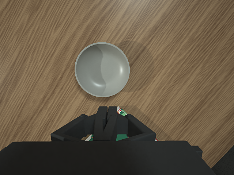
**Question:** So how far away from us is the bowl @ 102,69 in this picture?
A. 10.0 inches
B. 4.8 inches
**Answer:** A

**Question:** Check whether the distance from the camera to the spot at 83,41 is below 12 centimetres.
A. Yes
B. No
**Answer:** B

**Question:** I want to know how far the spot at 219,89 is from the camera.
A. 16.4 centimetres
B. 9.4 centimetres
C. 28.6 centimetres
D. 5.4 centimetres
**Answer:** C

